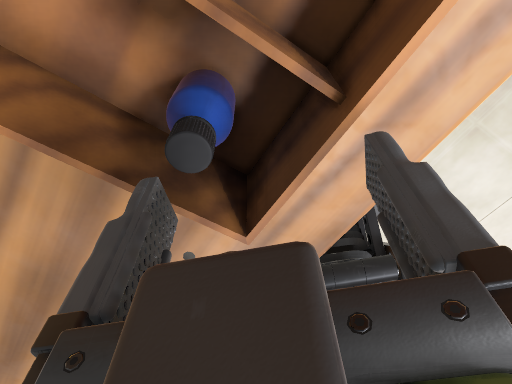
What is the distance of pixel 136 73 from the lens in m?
0.219

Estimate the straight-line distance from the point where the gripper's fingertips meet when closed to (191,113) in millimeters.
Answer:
56

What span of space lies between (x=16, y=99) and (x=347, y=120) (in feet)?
0.581

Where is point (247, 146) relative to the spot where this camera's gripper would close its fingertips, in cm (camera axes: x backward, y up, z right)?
(-9.2, 2.9, -1.0)

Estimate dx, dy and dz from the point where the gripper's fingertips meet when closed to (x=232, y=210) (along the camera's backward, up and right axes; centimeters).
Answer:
(-6.1, -1.8, -1.9)

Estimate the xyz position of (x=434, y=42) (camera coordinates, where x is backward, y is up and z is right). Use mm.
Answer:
(-217, 98, 117)

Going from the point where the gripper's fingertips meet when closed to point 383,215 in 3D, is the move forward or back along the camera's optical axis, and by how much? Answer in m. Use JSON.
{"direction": "back", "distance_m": 0.025}

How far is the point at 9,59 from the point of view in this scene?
0.203m

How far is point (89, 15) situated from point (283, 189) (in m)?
0.156

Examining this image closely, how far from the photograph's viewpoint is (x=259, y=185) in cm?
22.9

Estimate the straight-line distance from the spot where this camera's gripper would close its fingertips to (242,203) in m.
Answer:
0.076

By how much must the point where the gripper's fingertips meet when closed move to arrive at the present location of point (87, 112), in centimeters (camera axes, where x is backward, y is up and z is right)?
(-5.0, 4.4, -10.9)

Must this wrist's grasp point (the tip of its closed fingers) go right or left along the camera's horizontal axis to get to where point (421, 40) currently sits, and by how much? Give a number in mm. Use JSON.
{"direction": "right", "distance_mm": 67}

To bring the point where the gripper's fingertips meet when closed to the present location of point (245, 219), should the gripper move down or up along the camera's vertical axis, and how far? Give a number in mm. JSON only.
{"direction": "down", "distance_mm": 24}

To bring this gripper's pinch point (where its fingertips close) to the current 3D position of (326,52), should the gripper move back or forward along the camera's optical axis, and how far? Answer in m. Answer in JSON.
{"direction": "forward", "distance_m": 0.054}

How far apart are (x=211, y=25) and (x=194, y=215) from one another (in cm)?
11.6

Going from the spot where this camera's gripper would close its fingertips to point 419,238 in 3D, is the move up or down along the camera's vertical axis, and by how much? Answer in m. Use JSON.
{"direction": "down", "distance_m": 0.018}

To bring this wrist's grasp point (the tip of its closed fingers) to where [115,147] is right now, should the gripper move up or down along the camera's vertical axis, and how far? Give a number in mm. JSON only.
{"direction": "up", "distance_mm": 21}

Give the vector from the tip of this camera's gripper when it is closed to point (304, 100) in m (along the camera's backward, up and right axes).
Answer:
(-0.068, 0.057, 0.030)

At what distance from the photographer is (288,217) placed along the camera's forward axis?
30.1 cm
